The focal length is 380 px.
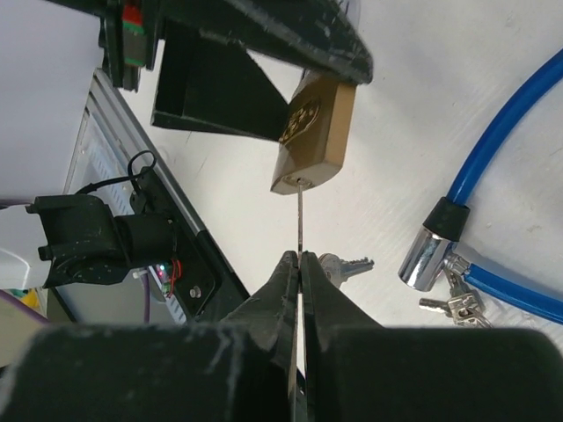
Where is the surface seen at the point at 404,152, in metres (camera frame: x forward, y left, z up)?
(0.264, -0.087, 0.041)

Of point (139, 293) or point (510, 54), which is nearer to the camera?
point (510, 54)

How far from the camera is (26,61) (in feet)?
1.794

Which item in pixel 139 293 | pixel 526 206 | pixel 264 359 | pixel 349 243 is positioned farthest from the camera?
pixel 139 293

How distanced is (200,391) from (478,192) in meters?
0.240

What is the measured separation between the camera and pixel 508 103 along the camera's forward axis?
0.206 meters

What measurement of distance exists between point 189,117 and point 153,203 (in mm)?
318

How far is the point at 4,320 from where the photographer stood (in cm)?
235.5

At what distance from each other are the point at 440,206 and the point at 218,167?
0.247m

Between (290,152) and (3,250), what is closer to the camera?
(290,152)

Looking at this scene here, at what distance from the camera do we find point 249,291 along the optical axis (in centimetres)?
38.8

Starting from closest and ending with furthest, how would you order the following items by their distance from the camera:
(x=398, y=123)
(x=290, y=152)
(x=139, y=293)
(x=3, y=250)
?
(x=290, y=152) → (x=398, y=123) → (x=3, y=250) → (x=139, y=293)

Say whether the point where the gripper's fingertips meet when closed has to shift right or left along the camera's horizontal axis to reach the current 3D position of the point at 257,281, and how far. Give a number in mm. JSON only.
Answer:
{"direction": "left", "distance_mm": 32}

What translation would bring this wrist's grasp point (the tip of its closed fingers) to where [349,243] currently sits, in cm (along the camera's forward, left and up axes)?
(15.2, -4.7, -0.7)

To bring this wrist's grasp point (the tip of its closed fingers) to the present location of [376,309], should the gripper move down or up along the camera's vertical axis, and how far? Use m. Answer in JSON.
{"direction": "down", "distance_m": 0.057}

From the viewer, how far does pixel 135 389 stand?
3.2 cm

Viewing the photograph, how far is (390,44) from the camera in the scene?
26.6 centimetres

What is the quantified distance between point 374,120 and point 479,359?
26.5cm

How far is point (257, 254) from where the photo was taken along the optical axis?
37.6 centimetres

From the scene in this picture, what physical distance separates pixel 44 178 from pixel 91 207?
38.1 cm

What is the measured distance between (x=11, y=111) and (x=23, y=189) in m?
0.162

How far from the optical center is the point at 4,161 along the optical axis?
63.3 centimetres

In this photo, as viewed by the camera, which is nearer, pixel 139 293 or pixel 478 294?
pixel 478 294

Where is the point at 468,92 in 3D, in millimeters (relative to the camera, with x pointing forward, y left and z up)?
(232, -118, 75)

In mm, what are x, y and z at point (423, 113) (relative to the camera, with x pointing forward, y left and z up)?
(252, -97, 66)

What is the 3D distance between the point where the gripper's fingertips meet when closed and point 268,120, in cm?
9.2

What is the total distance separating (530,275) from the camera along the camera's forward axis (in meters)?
0.214
